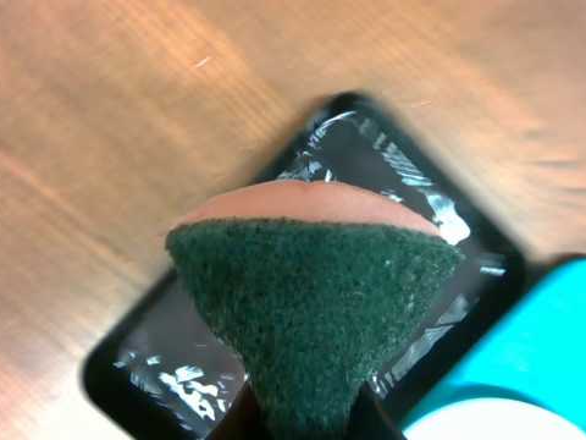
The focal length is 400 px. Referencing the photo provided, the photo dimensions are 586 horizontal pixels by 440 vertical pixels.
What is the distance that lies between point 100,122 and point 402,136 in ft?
0.726

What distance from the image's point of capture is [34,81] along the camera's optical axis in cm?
29.0

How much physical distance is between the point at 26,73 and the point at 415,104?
0.935ft

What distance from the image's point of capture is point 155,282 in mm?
297

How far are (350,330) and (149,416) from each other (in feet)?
0.897

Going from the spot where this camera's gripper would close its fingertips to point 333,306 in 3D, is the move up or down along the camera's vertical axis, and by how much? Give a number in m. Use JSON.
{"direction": "up", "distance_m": 0.019}

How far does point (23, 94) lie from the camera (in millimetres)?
291

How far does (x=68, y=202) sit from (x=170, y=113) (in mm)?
99

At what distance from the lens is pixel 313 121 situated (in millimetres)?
291

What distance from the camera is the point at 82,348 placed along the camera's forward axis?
11.78 inches

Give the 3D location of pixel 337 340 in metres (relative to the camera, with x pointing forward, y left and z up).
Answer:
(0.067, -0.008, -0.020)

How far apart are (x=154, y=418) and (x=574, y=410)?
0.322 metres

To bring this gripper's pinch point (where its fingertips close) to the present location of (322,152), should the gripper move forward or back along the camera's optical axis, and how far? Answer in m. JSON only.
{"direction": "forward", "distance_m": 0.197}

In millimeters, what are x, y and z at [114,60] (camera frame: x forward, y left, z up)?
(290, 129, 116)

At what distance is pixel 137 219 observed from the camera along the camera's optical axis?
0.295 m

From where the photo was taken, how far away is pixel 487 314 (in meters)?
0.284

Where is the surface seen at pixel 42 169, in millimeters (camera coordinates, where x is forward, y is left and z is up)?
(293, 183, 37)

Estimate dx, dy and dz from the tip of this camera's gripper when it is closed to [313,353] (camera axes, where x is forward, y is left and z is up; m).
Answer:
(-0.029, -0.001, 0.012)

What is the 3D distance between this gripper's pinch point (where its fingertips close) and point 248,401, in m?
0.032

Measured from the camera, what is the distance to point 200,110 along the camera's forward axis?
0.959 ft

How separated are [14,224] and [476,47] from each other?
0.367 m

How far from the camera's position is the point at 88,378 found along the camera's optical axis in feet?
0.864
